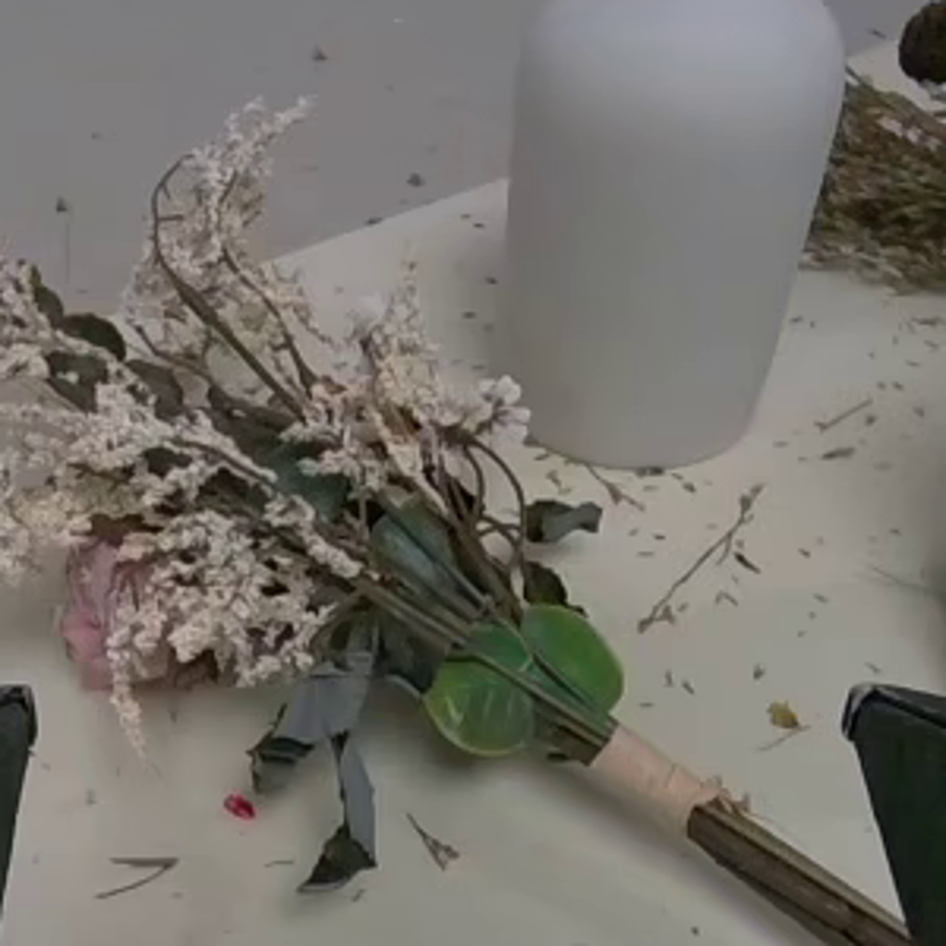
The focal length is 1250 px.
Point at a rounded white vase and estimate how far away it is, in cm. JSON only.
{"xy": [679, 83], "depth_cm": 26.1}
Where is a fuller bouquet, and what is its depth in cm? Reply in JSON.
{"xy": [279, 502], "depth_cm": 23.6}
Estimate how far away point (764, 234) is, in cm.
28.5
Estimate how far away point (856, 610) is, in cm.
29.3
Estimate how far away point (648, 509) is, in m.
0.320
